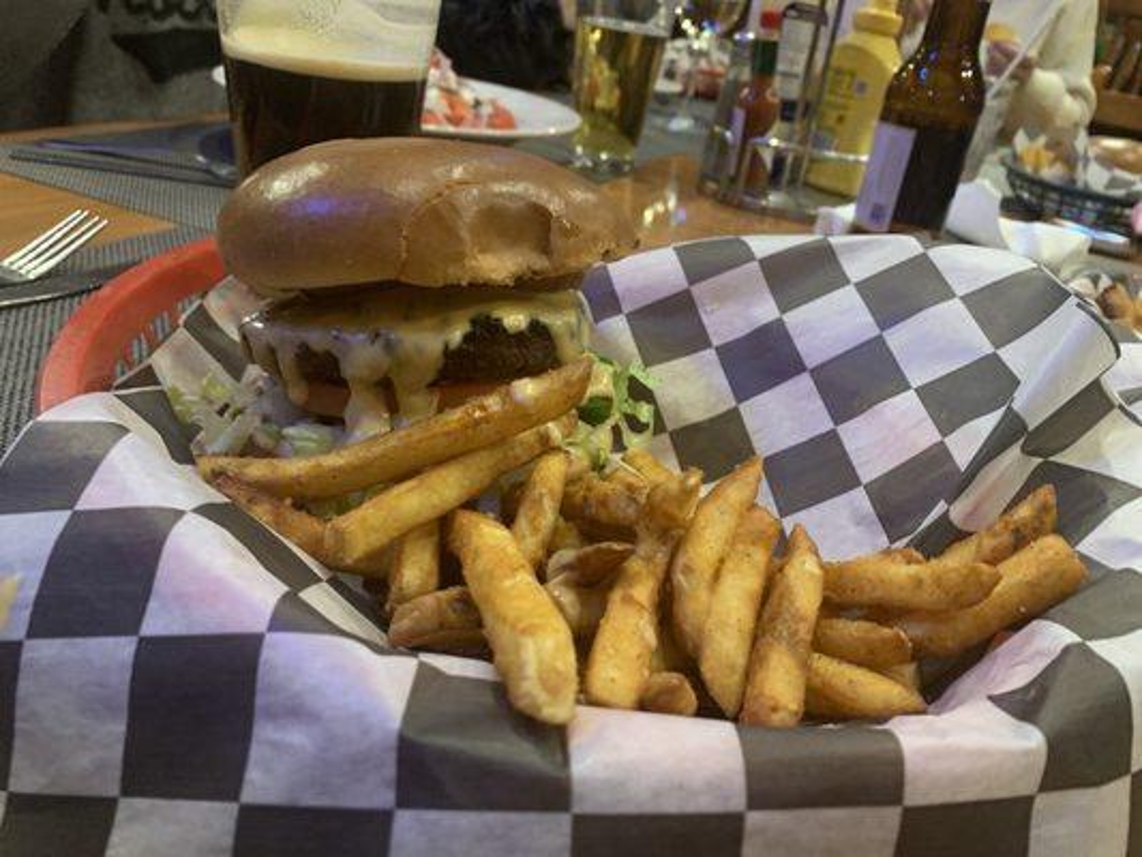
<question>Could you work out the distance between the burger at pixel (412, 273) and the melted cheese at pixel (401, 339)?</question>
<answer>1.9 cm</answer>
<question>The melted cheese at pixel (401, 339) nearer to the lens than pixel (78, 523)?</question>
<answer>no</answer>
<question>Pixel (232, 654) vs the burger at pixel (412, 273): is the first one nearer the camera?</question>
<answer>yes</answer>
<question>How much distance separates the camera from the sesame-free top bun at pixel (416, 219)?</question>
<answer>41.5 cm</answer>
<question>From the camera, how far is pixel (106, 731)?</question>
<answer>32.2 cm</answer>
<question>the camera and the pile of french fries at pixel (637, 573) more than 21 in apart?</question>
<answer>no</answer>
